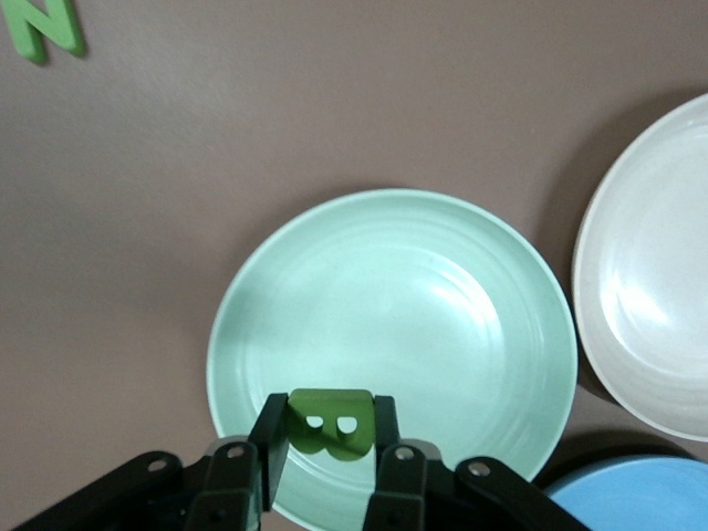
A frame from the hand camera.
Q: Tell me the distance from the viewpoint to the green plate at (443, 288).
A: Along the camera's viewing axis, the green plate at (443, 288) is 24.4cm out.
Q: Tell me the distance from the viewpoint to pixel (225, 485).
A: Along the camera's viewing axis, pixel (225, 485) is 9.8cm out.
Q: Tell me the distance from the viewpoint to the green letter at (329, 423).
A: Along the camera's viewing axis, the green letter at (329, 423) is 14.8cm out.
Q: Tell me the distance from the viewpoint to pixel (591, 351).
A: Along the camera's viewing axis, pixel (591, 351) is 24.1cm out.
